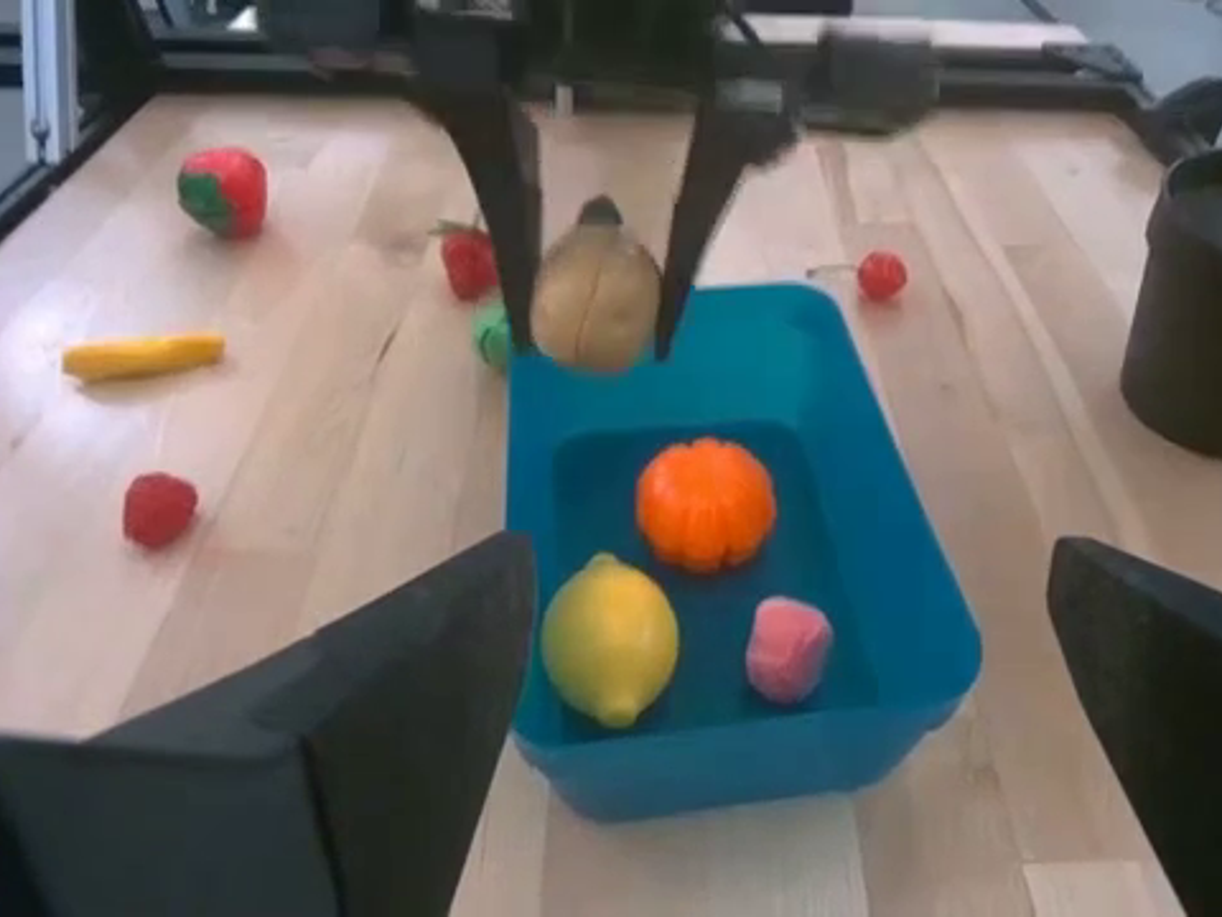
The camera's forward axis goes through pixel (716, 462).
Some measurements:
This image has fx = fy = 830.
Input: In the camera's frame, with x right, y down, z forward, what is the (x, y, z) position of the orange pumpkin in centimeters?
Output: 0.0, 1.5, 29.6
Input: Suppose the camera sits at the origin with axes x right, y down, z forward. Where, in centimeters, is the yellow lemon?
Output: -3.0, 5.3, 24.9
